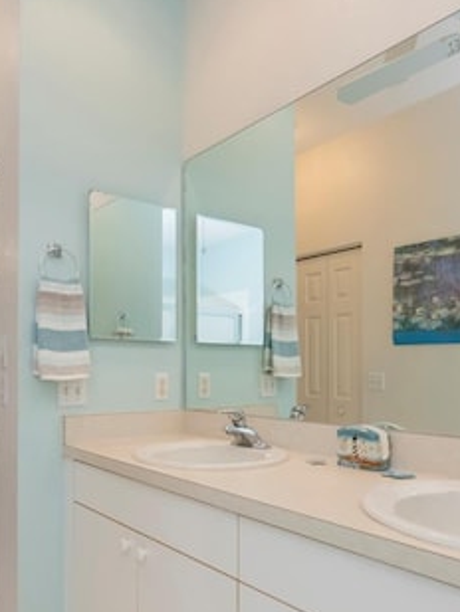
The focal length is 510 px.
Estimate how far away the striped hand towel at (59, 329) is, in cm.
175.9
